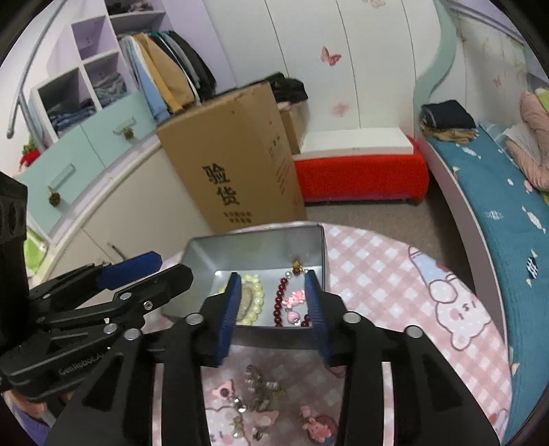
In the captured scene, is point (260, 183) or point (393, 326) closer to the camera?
point (393, 326)

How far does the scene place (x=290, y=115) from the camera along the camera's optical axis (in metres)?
0.981

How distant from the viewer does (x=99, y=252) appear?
0.570 meters

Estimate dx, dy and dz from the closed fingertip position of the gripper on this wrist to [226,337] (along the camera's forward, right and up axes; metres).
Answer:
(-0.050, -0.019, -0.009)

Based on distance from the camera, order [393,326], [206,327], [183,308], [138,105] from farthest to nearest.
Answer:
[138,105] → [183,308] → [393,326] → [206,327]

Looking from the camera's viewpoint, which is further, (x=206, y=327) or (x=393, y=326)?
(x=393, y=326)

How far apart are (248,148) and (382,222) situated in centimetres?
86.4

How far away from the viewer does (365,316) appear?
0.580ft

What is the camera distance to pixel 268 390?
151 mm

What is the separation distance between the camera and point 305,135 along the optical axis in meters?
1.302

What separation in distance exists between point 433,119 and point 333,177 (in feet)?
2.263

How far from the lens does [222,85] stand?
113.7cm

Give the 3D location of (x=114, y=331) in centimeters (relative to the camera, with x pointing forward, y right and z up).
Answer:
(6.1, -6.3, -4.2)

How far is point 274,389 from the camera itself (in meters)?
0.150

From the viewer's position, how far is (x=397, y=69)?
0.818m

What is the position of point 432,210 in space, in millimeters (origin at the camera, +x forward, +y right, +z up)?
(1043, 1015, 113)

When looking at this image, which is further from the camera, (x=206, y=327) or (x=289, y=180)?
(x=289, y=180)

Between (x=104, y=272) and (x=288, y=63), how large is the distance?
138.6cm

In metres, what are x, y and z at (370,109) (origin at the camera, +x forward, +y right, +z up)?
(1.090, 0.632, 0.754)

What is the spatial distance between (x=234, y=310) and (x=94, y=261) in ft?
2.467

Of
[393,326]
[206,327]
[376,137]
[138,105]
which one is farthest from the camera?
[376,137]

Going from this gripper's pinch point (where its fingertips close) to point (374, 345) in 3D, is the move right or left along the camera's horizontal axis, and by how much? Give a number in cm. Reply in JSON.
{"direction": "right", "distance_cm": 3.5}

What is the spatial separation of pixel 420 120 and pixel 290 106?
2.679ft

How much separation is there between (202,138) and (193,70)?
63.4 cm

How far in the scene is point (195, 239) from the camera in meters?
0.225

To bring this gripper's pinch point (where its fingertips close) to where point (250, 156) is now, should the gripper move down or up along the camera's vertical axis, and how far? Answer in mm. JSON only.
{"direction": "up", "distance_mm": 301}

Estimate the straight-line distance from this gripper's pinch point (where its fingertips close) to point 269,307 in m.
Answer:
0.097
